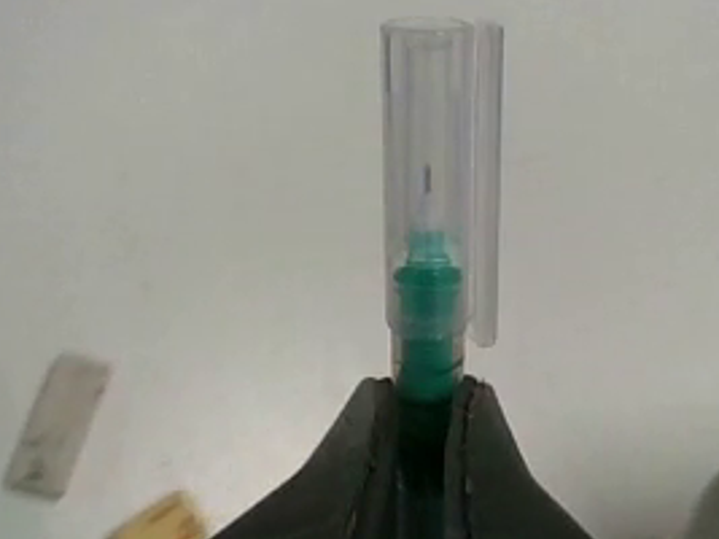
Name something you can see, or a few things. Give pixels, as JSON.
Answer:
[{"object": "thin teal pen", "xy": [429, 518]}]

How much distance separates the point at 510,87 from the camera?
55.1 cm

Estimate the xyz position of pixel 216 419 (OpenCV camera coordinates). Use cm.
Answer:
(-5.9, 6.3, 44.9)

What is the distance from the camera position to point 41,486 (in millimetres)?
416

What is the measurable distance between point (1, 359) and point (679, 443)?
1.005 feet

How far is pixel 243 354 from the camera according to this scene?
0.462m

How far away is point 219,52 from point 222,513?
21.8 centimetres

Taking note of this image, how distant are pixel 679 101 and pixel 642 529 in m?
0.241

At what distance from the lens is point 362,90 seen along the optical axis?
527 mm

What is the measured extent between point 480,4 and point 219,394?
25.7cm

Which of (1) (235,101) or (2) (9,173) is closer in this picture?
(2) (9,173)

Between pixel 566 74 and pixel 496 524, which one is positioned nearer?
pixel 496 524

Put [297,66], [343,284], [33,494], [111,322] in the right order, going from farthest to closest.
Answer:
[297,66] > [343,284] > [111,322] > [33,494]

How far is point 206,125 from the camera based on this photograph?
0.499m

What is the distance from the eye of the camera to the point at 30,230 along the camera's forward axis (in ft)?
1.512

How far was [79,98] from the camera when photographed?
1.606ft

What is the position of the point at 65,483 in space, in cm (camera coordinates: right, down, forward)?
(-11.3, 8.3, 42.2)

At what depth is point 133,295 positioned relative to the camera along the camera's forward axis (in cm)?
46.1
